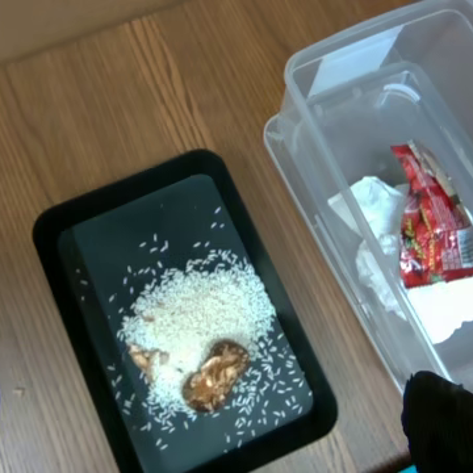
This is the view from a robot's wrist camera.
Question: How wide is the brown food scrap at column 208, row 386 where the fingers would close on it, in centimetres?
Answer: ~3.3 centimeters

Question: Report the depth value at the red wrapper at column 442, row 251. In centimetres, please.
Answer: ~36.0 centimeters

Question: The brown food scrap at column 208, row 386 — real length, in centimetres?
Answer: ~6.8 centimeters

